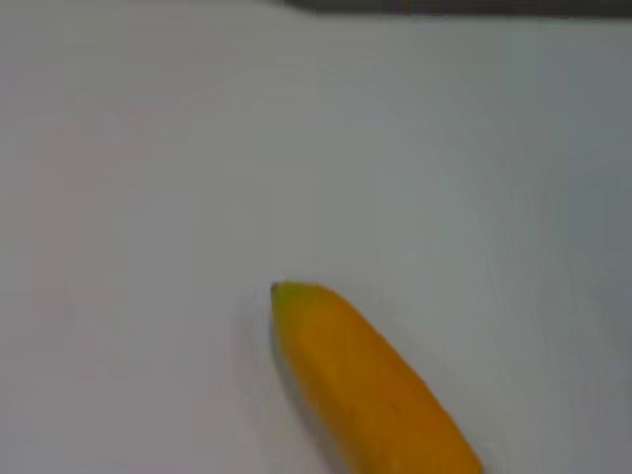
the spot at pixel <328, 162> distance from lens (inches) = 14
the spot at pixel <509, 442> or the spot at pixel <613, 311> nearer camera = spot at pixel <509, 442>
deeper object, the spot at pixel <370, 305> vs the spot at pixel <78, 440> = spot at pixel <370, 305>
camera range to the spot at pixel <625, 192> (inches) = 14
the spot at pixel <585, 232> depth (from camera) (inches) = 13
